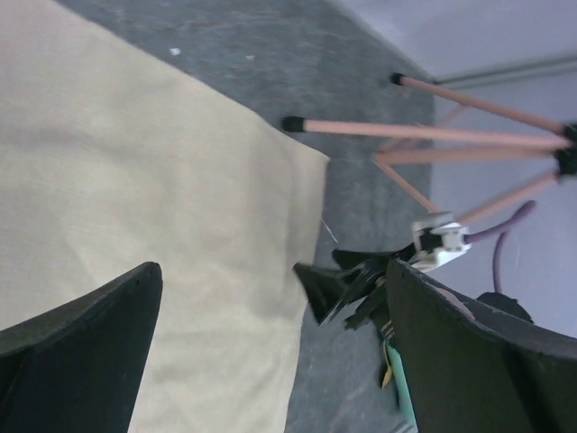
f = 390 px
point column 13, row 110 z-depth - 0.265m
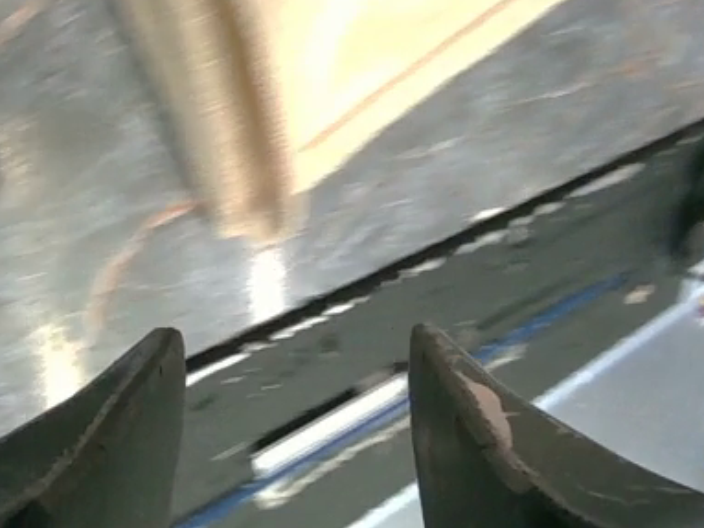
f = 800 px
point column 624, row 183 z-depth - 0.350m
